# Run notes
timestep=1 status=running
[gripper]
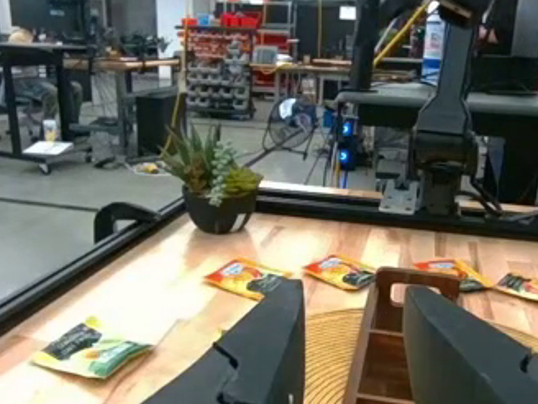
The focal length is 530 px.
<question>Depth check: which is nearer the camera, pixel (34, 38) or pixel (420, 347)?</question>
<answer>pixel (420, 347)</answer>
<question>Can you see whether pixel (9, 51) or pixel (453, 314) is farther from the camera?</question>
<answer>pixel (9, 51)</answer>
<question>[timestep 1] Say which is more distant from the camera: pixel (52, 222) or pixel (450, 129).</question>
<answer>pixel (52, 222)</answer>
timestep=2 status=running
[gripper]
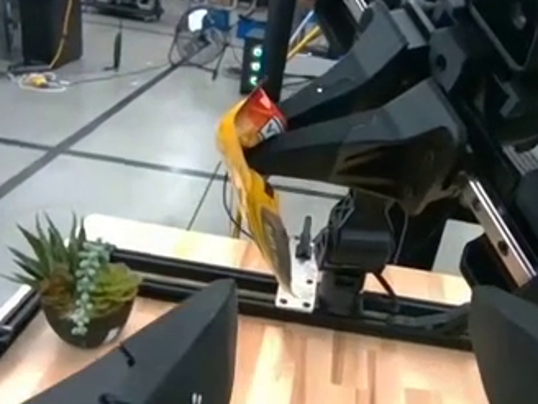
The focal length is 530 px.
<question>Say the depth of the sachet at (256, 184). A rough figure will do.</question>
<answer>18 cm</answer>
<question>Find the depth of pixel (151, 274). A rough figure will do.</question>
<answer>75 cm</answer>
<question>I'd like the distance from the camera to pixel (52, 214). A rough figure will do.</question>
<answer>250 cm</answer>
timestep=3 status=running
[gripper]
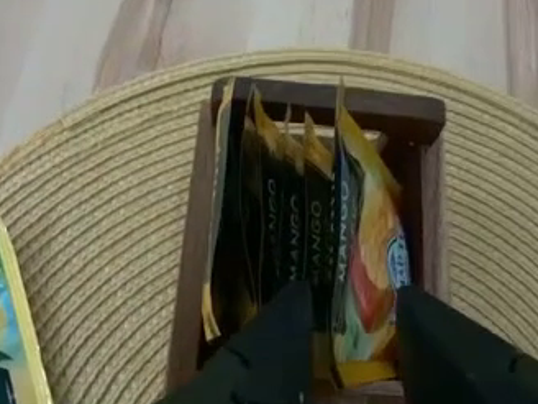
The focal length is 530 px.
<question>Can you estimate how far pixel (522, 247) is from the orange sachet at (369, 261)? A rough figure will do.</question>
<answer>11 cm</answer>
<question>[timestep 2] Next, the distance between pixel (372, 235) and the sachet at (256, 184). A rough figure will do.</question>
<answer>46 cm</answer>
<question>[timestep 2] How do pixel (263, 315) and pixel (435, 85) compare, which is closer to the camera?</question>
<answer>pixel (435, 85)</answer>
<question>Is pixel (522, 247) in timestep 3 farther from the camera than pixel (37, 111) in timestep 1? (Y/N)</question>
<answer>N</answer>
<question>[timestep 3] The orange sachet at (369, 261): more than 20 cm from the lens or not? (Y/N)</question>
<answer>N</answer>
